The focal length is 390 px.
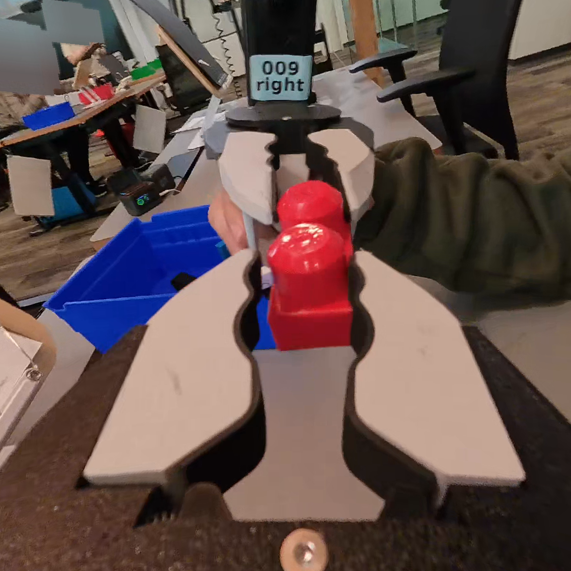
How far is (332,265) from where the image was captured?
0.414 feet

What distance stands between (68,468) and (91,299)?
0.52m

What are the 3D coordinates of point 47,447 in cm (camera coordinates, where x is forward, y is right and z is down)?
(6.8, -4.0, 2.7)

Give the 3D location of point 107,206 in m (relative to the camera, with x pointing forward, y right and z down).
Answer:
(3.485, -1.524, -0.691)

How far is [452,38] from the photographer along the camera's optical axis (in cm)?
125.3

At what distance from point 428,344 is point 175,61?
470.2 cm

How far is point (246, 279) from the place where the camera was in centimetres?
11.1

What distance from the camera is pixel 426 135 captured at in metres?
0.80

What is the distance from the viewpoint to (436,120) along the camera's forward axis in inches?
49.64

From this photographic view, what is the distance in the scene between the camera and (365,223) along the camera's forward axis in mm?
336

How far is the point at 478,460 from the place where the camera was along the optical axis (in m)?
0.06

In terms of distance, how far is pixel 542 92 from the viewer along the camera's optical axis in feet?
9.20

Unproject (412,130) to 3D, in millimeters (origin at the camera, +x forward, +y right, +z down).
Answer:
(852, 287, -347)

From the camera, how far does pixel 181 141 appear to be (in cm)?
139.0
